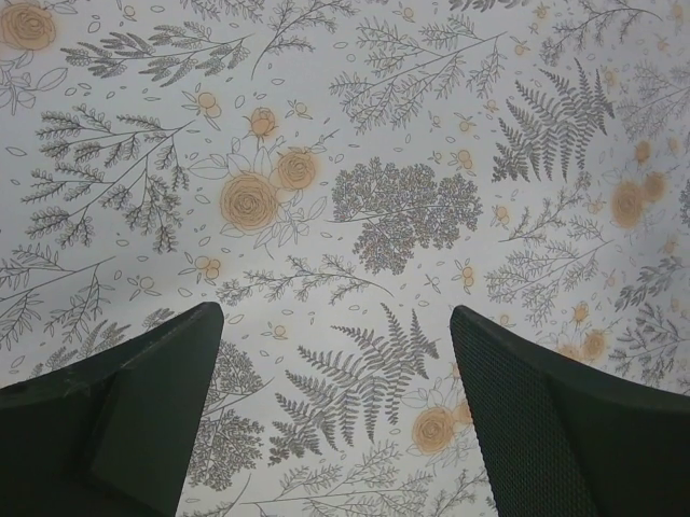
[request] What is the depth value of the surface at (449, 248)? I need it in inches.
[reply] 13.6 inches.
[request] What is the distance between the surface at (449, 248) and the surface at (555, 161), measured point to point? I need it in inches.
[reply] 5.3 inches.
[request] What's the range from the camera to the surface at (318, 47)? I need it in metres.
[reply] 0.299 metres.
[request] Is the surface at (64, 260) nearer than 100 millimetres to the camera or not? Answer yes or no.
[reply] No.
